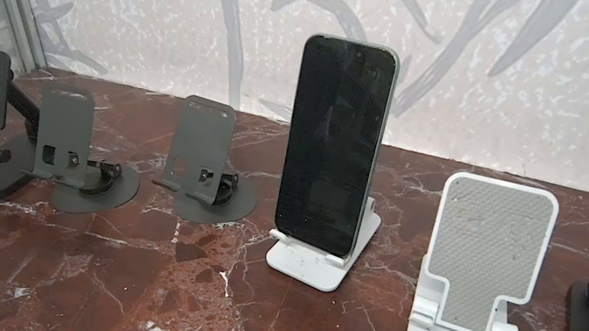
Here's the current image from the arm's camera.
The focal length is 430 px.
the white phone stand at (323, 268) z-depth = 346 millimetres.
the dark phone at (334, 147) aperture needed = 68 millimetres.
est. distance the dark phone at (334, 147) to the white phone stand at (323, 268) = 92 millimetres.
